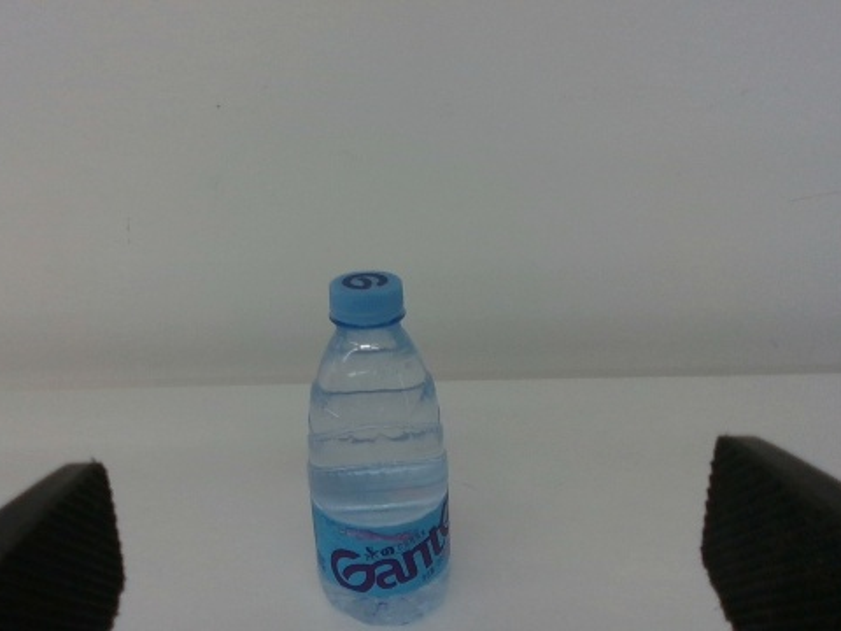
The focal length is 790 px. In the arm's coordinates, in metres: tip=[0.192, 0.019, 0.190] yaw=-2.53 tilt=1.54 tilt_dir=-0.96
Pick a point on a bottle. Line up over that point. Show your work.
Bottle: at (377, 453)
Going straight down, the gripper lands: below the picture
Error right in the picture ≈ -0.008 m
Error up in the picture ≈ 0.190 m
Picture right, in the arm's axes = (cos(yaw), sin(yaw)) = (cos(-2.53), sin(-2.53)) = (-0.819, -0.574)
Picture up, in the arm's axes = (-sin(yaw), cos(yaw)) = (0.574, -0.819)
Move = error right × picture right + error up × picture up = -0.008 × (-0.819, -0.574) + 0.190 × (0.574, -0.819) = (0.116, -0.151) m
New position = tip + move = (0.192, 0.019) + (0.116, -0.151) = (0.308, -0.132) m
Distance to move = √(0.116² + (-0.151)²) = 0.190 m
Lined up to begin with (within 0.02 m)? 0.190 ≥ 0.02, so no
